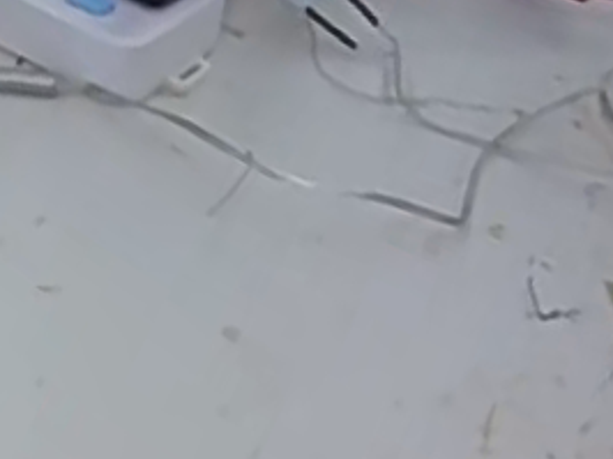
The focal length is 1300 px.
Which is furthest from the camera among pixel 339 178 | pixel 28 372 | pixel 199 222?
pixel 339 178

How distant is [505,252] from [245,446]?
138 mm

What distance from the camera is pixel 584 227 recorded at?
1.595 ft

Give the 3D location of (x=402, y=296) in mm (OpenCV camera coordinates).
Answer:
(32, 22, 440)

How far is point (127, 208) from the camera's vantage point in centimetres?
45.2

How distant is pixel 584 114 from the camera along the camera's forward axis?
543 mm

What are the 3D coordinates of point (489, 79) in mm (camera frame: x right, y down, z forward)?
(76, -63, 552)

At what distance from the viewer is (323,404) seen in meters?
0.395

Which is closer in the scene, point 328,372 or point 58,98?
point 328,372

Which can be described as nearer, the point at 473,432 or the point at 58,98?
the point at 473,432

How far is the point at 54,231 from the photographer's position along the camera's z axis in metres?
0.440

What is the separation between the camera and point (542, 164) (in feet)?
1.680

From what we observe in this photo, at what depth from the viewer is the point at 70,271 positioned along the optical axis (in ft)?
1.397

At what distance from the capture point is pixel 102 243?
44.1cm

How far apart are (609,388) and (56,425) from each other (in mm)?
176

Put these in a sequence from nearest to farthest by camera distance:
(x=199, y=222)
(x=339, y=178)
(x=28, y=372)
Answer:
(x=28, y=372) < (x=199, y=222) < (x=339, y=178)

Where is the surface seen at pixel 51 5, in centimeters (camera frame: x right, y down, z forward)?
(-9.7, -8.5, 49.1)

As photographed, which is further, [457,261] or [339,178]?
[339,178]

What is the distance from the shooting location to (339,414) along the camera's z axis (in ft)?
1.294

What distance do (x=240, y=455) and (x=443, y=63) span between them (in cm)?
23.3

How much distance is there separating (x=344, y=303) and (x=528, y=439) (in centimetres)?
7.3

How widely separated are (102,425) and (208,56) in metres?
0.198

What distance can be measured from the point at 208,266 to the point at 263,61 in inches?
4.96
